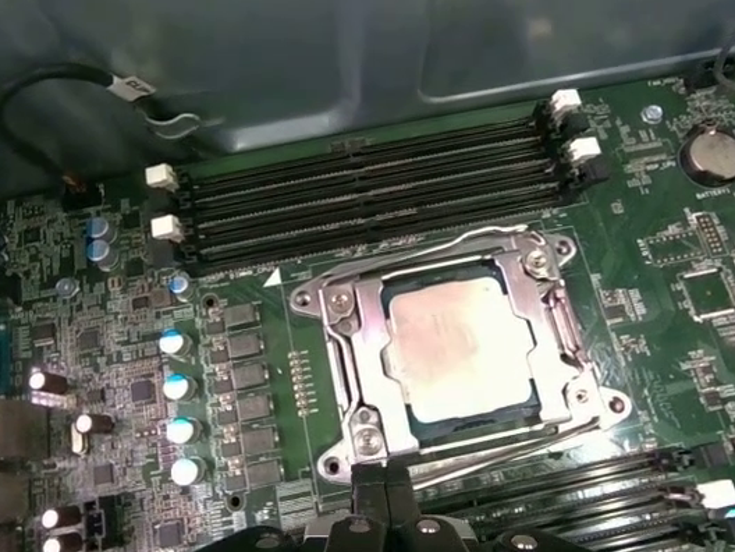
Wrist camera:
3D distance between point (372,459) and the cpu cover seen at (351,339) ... 3.8 centimeters
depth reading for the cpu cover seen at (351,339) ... 18.3 centimeters
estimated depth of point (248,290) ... 19.3 centimeters
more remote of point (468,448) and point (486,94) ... point (486,94)
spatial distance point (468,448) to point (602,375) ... 5.2 centimeters
